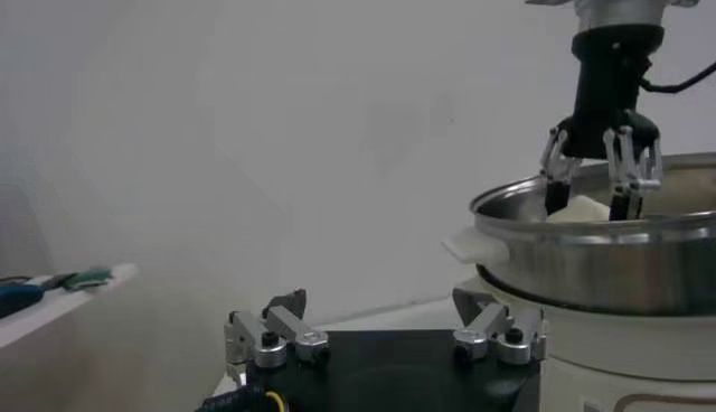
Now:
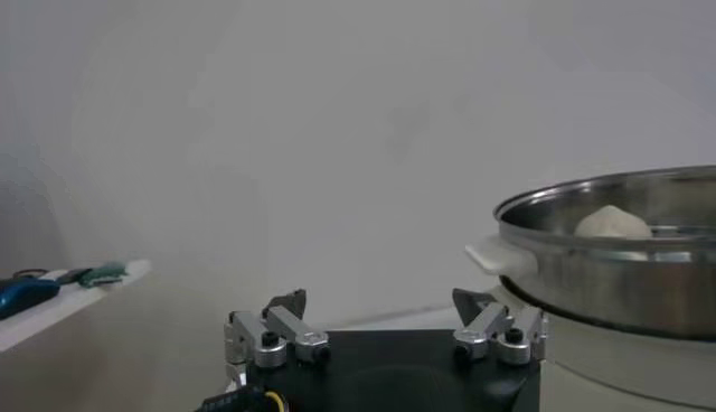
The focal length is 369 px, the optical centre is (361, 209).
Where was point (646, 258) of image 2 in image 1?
[609, 241]
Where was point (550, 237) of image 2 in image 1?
[522, 226]
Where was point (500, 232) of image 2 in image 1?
[475, 223]
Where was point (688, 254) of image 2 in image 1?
[646, 235]
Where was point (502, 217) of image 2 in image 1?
[478, 210]
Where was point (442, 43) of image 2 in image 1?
[420, 41]
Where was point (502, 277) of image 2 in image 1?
[479, 266]
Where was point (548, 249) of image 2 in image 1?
[520, 237]
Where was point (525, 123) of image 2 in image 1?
[503, 118]
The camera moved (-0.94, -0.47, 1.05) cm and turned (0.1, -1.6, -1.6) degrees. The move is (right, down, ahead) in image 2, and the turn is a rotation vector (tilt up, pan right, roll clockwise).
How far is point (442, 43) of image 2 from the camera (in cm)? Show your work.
Same point in image 1: (420, 41)
Lens distortion: small
Without the rotation = (420, 41) rotated by (-0.1, 1.6, 1.6) degrees = (435, 43)
Parallax in x = 435 - 442 = -7 px, too small to triangulate
Depth: about 61.5 cm
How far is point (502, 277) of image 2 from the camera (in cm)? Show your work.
Same point in image 1: (479, 266)
Lens distortion: small
Without the rotation = (479, 266) rotated by (-0.1, 1.6, 1.6) degrees = (489, 271)
Parallax in x = 489 - 502 = -13 px
Pixels from centre = 489 - 361 = 128 px
Depth = (focal length * move right - pixels from centre * move ahead) / parallax = (369 * (-0.94) - 128 * 1.05) / (-13) = (-346.86 - 134.4) / (-13) = -481.26 / (-13) = 37.0 cm
